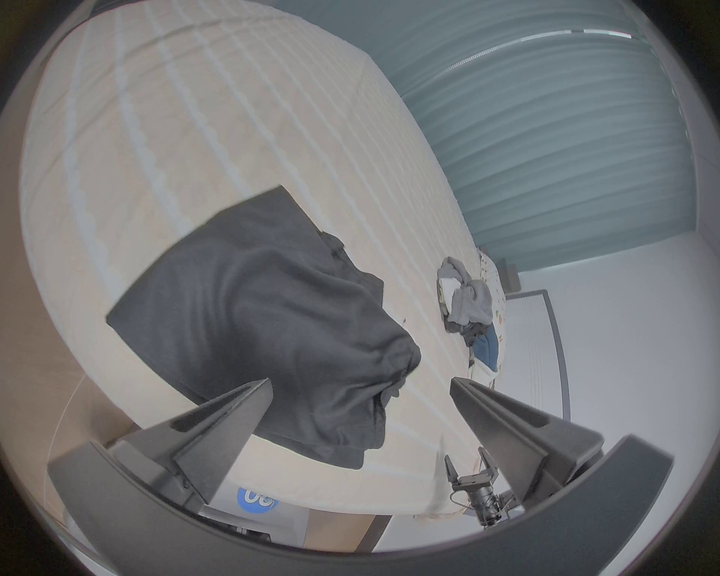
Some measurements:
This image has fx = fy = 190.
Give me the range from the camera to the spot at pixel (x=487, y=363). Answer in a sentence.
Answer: I'd say 59.4 cm.
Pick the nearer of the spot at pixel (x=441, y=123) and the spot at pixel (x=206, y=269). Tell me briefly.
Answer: Looks like the spot at pixel (x=206, y=269).
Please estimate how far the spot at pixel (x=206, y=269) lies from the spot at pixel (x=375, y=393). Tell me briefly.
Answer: Close to 23.0 cm.
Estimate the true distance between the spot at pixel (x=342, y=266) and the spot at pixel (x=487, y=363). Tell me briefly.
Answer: Straight line: 66.6 cm.
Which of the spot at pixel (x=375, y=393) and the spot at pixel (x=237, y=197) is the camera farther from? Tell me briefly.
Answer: The spot at pixel (x=375, y=393), I'd say.
